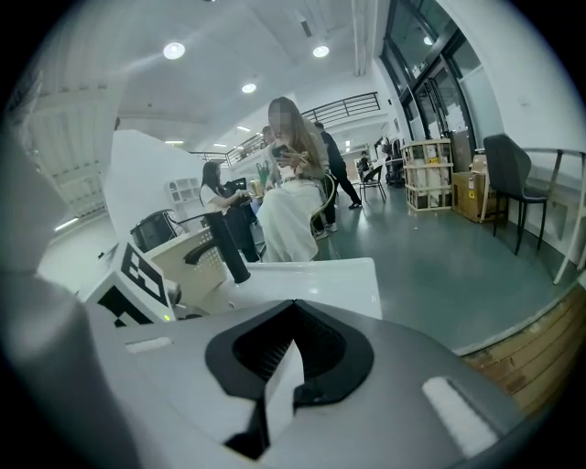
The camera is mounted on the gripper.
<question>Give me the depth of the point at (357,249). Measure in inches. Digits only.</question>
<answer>46.4</answer>
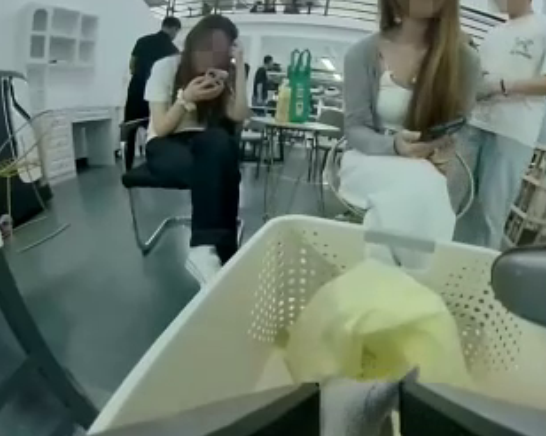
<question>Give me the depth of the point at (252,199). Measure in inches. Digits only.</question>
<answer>92.5</answer>
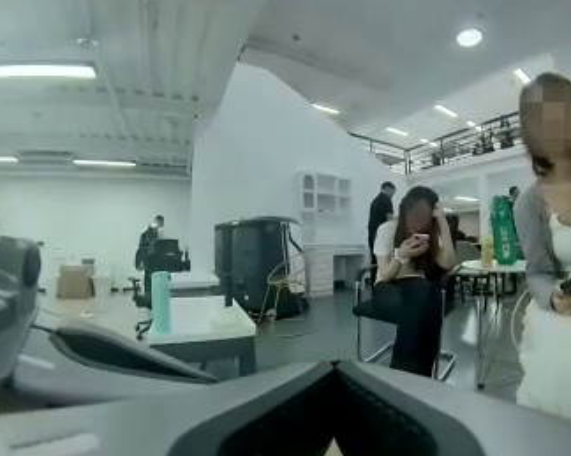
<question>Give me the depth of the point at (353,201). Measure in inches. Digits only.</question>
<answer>179.1</answer>
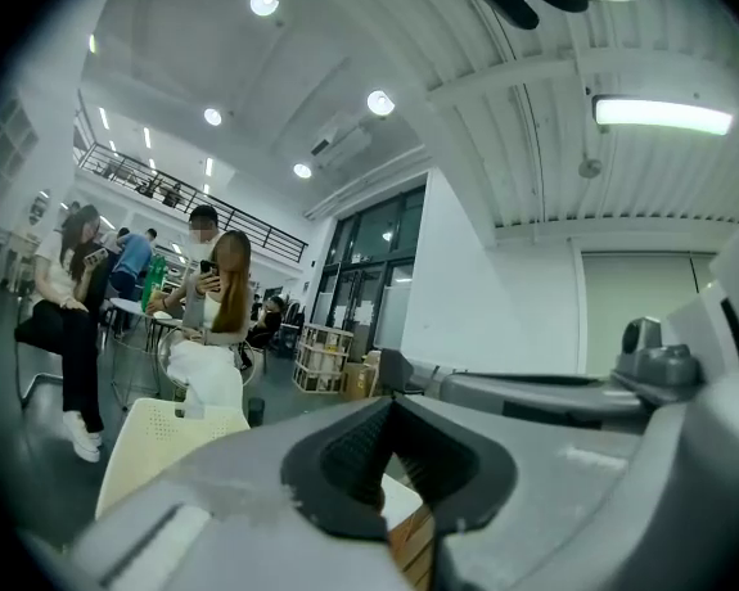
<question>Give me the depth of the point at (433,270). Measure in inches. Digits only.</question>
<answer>113.9</answer>
